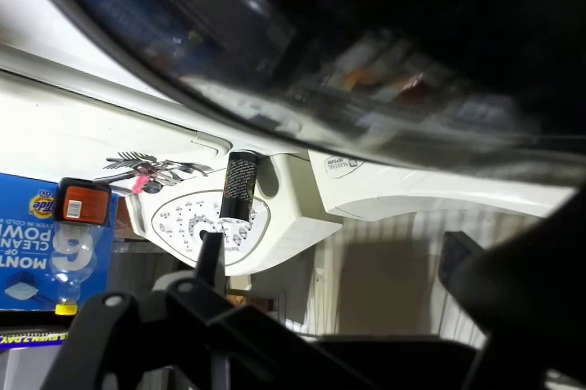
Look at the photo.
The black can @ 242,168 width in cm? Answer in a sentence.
Edge to edge, the black can @ 242,168 spans 3.8cm.

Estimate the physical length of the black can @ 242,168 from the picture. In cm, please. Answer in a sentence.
A ruler laid along the black can @ 242,168 would read about 9.4cm.

